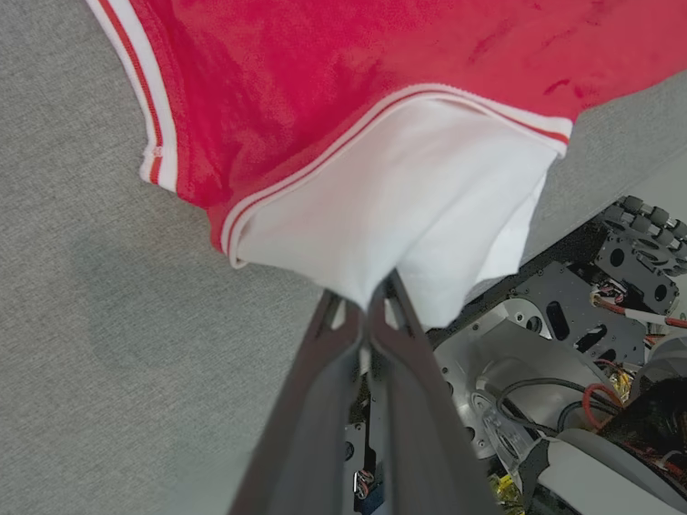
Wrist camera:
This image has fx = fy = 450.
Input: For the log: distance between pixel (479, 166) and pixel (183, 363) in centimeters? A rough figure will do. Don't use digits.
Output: nineteen centimetres
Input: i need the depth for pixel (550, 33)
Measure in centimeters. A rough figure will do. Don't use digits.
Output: twenty-four centimetres
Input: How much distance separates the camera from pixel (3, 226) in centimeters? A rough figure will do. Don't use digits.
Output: twenty centimetres
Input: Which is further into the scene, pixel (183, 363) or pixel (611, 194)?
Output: pixel (611, 194)
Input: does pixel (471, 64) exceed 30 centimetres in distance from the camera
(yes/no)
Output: no
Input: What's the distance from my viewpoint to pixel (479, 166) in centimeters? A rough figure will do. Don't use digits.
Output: thirteen centimetres
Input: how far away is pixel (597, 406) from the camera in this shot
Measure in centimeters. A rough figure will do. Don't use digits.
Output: forty-two centimetres
